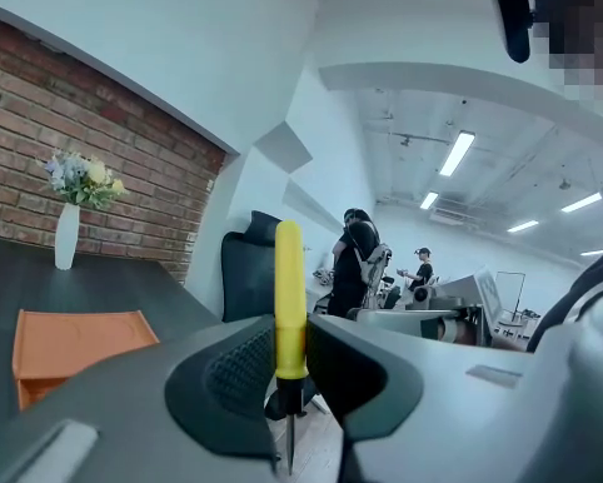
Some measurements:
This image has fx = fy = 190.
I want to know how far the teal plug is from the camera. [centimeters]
Teal plug not found.
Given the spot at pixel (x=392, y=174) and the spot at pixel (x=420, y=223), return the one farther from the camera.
The spot at pixel (x=420, y=223).
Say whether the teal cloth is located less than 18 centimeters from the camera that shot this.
Not in view.
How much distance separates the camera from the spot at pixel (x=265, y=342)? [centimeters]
About 8.9 centimeters.
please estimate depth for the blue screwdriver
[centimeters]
Can't see any blue screwdriver.
